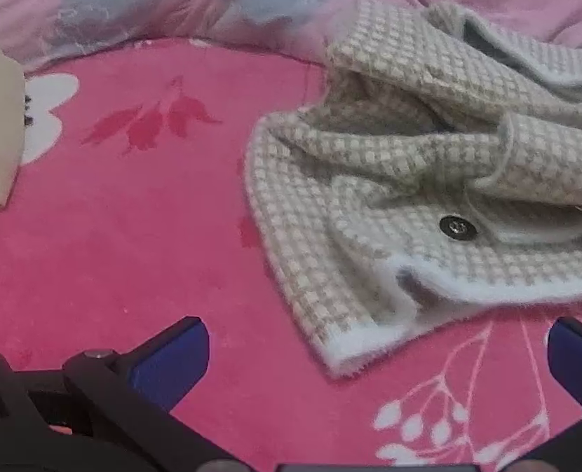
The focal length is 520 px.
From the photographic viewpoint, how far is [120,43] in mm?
640

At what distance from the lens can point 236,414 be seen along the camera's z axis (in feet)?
0.829

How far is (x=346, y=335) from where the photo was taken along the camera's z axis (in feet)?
0.881

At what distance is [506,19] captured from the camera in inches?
21.72

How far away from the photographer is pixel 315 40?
0.573 metres

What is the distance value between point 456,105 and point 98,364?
0.349 meters

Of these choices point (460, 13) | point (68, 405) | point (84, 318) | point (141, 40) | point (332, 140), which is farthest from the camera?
point (141, 40)

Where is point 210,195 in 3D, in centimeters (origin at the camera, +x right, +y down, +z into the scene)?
(-6.2, -3.0, 39.7)

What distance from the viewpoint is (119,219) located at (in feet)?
1.228

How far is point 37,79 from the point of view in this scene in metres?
0.567

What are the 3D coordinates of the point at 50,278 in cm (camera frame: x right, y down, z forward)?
(-16.4, 3.1, 32.5)

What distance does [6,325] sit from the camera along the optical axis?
29.3cm

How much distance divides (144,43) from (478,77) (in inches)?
17.68

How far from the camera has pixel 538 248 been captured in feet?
1.089

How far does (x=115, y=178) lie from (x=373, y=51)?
0.231m

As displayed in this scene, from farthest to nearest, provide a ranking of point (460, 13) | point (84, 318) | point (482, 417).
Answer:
point (460, 13) > point (84, 318) > point (482, 417)

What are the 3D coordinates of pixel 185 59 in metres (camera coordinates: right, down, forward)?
(-0.135, -0.213, 0.608)

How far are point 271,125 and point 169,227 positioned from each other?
0.398 feet

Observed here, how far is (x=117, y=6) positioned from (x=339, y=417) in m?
0.582

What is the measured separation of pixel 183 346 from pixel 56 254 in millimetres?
256

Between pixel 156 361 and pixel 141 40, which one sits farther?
pixel 141 40

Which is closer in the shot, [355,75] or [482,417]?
[482,417]

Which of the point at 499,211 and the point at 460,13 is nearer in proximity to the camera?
the point at 499,211
